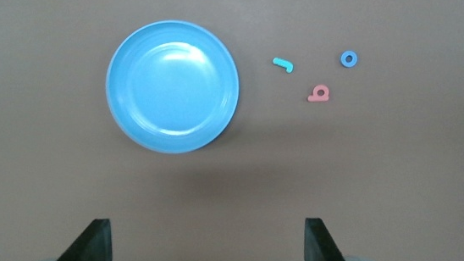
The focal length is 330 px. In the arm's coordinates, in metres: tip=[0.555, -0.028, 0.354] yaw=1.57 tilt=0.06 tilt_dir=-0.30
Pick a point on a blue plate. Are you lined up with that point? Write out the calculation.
Blue plate: at (173, 75)
Going straight down, the gripper lands at: (226, 109)
Error right in the image ≈ -0.081 m
Error up in the image ≈ 0.052 m
Image right, in the arm's axes = (cos(yaw), sin(yaw)) = (cos(1.57), sin(1.57)) = (0.001, 1.000)
Image up, in the arm's axes = (-sin(yaw), cos(yaw)) = (-1.000, 0.001)
Move = error right × image right + error up × image up = -0.081 × (0.001, 1.000) + 0.052 × (-1.000, 0.001) = (-0.052, -0.081) m
Target = tip + move = (0.555, -0.028) + (-0.052, -0.081) = (0.503, -0.109) m
Distance to move = √((-0.052)² + (-0.081)²) = 0.096 m
Lined up (within 0.02 m)? 0.096 ≥ 0.02, so no
